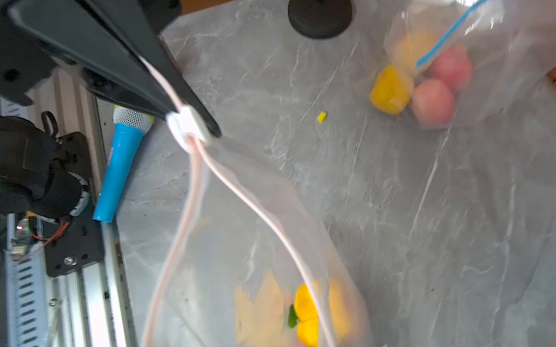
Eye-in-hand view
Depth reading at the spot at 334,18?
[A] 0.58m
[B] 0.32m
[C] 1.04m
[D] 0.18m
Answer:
[A] 0.58m
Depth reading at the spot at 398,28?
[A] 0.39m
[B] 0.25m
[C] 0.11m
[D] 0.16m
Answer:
[A] 0.39m
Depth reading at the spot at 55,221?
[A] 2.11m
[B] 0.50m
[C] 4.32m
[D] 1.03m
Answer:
[B] 0.50m
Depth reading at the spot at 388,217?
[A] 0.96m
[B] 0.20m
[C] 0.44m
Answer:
[C] 0.44m
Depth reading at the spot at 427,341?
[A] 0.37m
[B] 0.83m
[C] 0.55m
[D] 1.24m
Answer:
[A] 0.37m
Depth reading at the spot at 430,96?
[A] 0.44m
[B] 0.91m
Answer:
[A] 0.44m
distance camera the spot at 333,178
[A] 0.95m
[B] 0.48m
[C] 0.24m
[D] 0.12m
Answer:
[B] 0.48m
